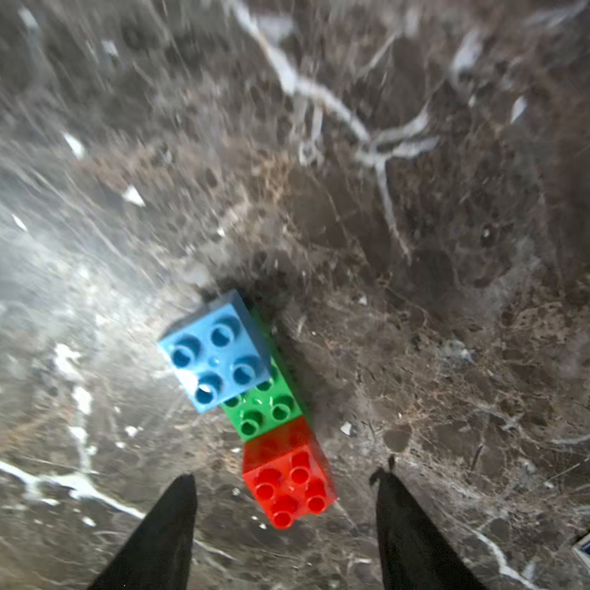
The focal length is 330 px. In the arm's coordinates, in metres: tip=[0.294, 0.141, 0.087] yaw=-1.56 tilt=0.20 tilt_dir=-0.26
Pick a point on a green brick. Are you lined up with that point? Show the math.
Green brick: pixel (269, 404)
Spot straight below the gripper: (274, 391)
Error right in the image ≈ -0.002 m
Error up in the image ≈ -0.007 m
Image right, in the arm's axes = (cos(yaw), sin(yaw)) = (cos(-1.56), sin(-1.56)) = (0.011, -1.000)
Image up, in the arm's axes = (-sin(yaw), cos(yaw)) = (1.000, 0.011)
Move = error right × image right + error up × image up = -0.002 × (0.011, -1.000) + (-0.007) × (1.000, 0.011) = (-0.007, 0.002) m
New position = tip + move = (0.294, 0.141) + (-0.007, 0.002) = (0.287, 0.143) m
Length of the move = √((-0.007)² + 0.002²) = 0.007 m
Lined up (within 0.02 m)? 0.007 < 0.02, so yes
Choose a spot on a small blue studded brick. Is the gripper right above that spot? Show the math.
Small blue studded brick: pixel (217, 351)
Spot straight below the gripper: (274, 391)
Error right in the image ≈ -0.022 m
Error up in the image ≈ 0.026 m
Image right, in the arm's axes = (cos(yaw), sin(yaw)) = (cos(-1.56), sin(-1.56)) = (0.011, -1.000)
Image up, in the arm's axes = (-sin(yaw), cos(yaw)) = (1.000, 0.011)
Move = error right × image right + error up × image up = -0.022 × (0.011, -1.000) + 0.026 × (1.000, 0.011) = (0.026, 0.022) m
New position = tip + move = (0.294, 0.141) + (0.026, 0.022) = (0.320, 0.163) m
Length of the move = √(0.026² + 0.022²) = 0.034 m
Lined up (within 0.02 m)? 0.034 ≥ 0.02, so no
